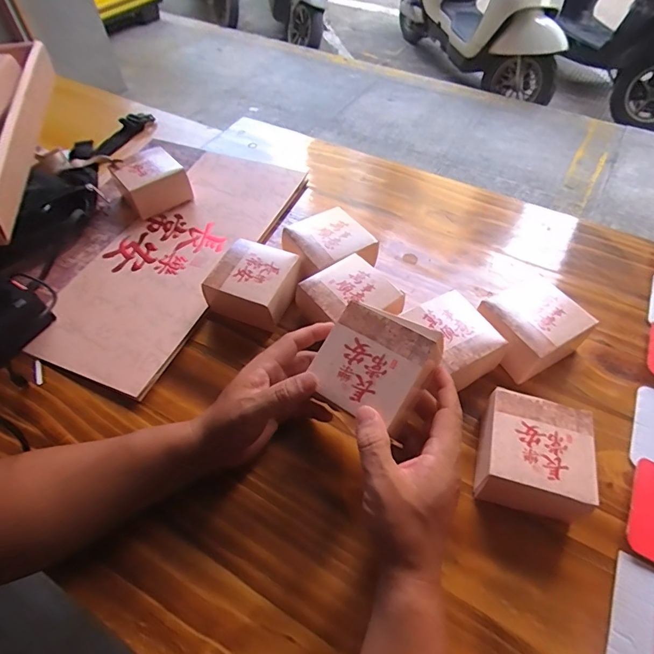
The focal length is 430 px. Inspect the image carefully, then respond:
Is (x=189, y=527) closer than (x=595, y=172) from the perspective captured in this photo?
Yes

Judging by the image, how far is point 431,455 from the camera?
0.31 meters

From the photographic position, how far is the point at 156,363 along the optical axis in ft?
1.55

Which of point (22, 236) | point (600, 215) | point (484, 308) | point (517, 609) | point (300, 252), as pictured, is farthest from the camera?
point (600, 215)

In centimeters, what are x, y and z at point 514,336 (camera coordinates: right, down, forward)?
(19.3, 1.0, 44.2)

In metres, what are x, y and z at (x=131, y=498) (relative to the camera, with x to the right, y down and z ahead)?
(-0.162, 0.142, 0.357)

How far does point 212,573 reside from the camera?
0.36 metres

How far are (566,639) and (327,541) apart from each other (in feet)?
0.65

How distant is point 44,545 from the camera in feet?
1.12

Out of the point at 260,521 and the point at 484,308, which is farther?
the point at 484,308

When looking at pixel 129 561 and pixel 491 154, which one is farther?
pixel 491 154

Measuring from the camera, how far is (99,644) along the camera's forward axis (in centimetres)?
101.7

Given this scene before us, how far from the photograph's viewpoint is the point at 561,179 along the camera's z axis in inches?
80.48

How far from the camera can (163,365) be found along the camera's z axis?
0.48m

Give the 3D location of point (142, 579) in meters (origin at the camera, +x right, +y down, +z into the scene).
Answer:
(-0.152, 0.209, 0.356)

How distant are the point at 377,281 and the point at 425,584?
30.0 centimetres

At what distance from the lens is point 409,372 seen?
33.5 cm

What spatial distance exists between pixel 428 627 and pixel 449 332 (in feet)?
0.85

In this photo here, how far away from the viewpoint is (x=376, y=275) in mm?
490

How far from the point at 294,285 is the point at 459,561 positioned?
1.071 ft

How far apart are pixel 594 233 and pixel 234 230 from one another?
50.5cm

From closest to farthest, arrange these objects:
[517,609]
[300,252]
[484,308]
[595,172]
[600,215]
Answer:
[517,609], [484,308], [300,252], [600,215], [595,172]

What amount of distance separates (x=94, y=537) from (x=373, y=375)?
0.881 ft
